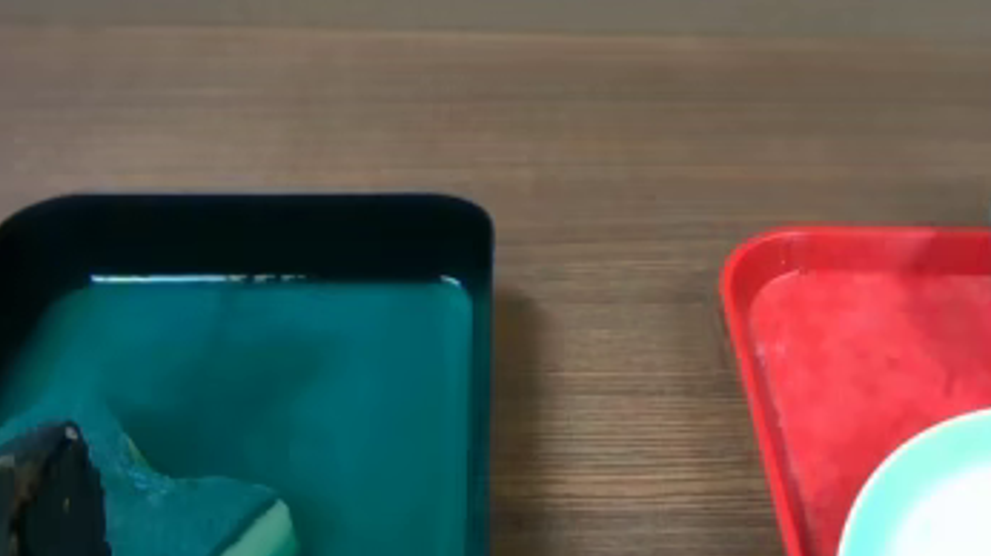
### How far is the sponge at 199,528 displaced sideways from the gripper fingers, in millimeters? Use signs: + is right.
-96

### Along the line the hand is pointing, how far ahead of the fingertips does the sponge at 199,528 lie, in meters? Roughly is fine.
0.10

